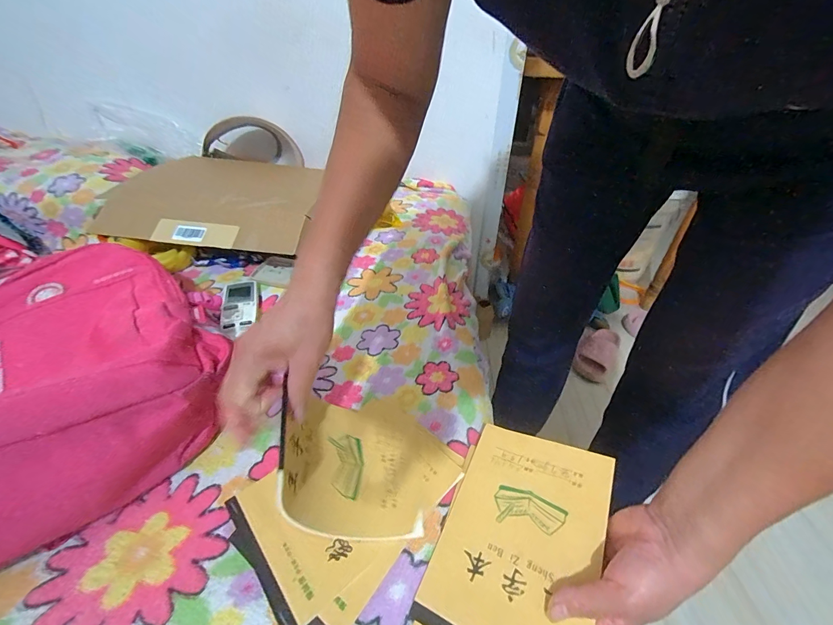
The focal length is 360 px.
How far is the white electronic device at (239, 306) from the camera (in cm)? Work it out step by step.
Endpoints: (243, 280), (235, 339)
Actual size ≈ 9.3 cm
Apparent size = √((243 - 235)² + (339 - 280)²) = 60 px
Depth = focal length · actual size / apparent size = 360 · 9.3 / 60 = 55.8 cm
